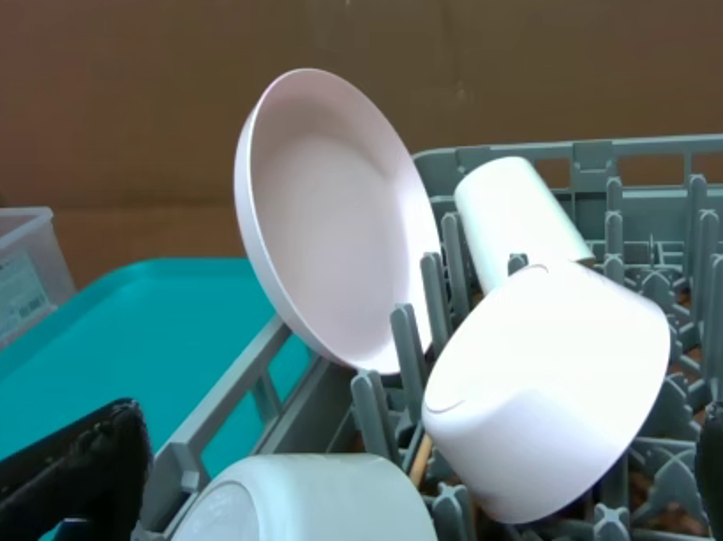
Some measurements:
Right now, the white bowl at 552,363 is five inches from the gripper tips.
